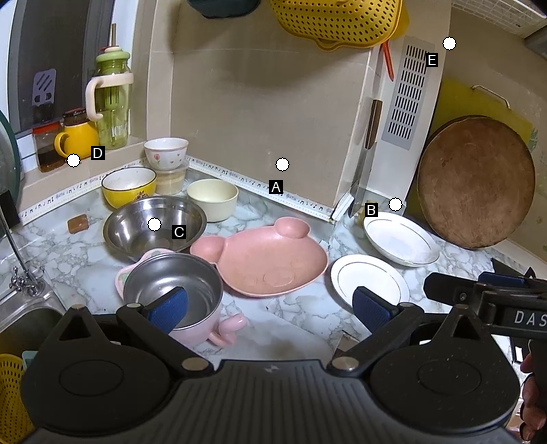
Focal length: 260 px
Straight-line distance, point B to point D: 81.9 cm.
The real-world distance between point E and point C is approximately 91.4 cm.
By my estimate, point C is 46.9 cm from the camera.
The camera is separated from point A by 50.9 cm.
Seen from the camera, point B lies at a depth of 63.9 cm.
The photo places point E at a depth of 45.3 cm.
